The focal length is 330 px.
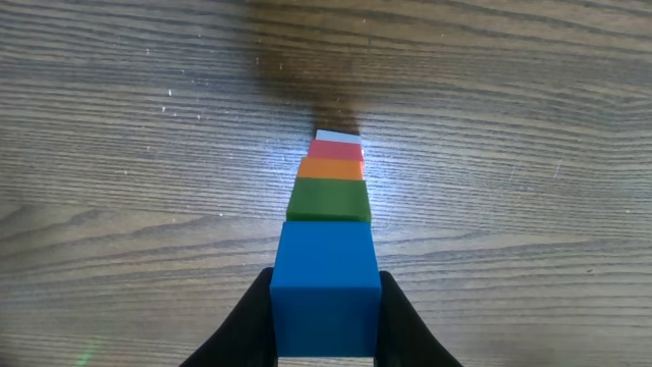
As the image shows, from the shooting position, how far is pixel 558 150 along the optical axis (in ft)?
0.64

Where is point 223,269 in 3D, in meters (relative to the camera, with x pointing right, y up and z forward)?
(-0.073, -0.060, 0.241)

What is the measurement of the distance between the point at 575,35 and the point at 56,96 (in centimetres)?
28.9

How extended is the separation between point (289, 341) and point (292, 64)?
5.97 inches

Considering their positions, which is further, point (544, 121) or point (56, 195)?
point (56, 195)

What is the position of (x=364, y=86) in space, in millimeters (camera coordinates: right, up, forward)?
(22, 56, 185)

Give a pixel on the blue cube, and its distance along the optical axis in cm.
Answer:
[323, 307], 7.7 cm

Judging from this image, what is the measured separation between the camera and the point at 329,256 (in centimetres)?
8.5

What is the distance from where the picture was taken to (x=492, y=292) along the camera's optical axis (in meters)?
0.24

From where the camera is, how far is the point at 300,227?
9.6 centimetres

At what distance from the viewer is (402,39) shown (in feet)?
0.57

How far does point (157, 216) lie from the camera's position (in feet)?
0.74

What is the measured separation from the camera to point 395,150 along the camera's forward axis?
20.0cm

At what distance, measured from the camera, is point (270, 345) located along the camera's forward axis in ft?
0.21

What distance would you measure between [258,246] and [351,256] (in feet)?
0.52

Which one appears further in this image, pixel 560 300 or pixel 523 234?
pixel 560 300

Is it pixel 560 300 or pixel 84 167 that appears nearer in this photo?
pixel 84 167

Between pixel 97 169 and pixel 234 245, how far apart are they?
0.10 metres
